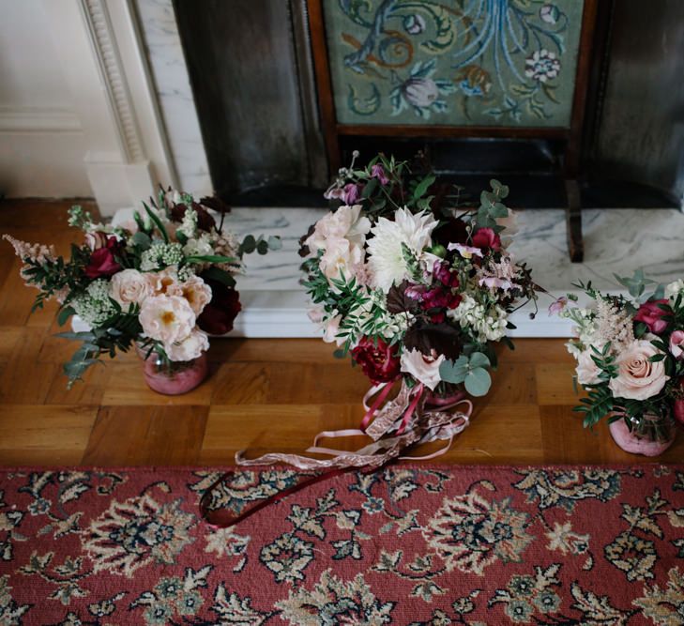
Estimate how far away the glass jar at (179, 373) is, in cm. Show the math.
Edge pixels: (143, 372), (207, 372)
Physical size ≈ 14.1 cm
Size in the image = 207 - 143 = 64 px
Focal length ≈ 780 px
Distance = focal length · physical size / size in the image = 780 · 14.1 / 64 = 171.8 cm
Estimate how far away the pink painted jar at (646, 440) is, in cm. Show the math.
Edge pixels: (609, 431), (675, 437)
Physical size ≈ 13.2 cm
Size in the image = √((675 - 609)² + (437 - 431)²) = 66 px
Distance = focal length · physical size / size in the image = 780 · 13.2 / 66 = 156.0 cm
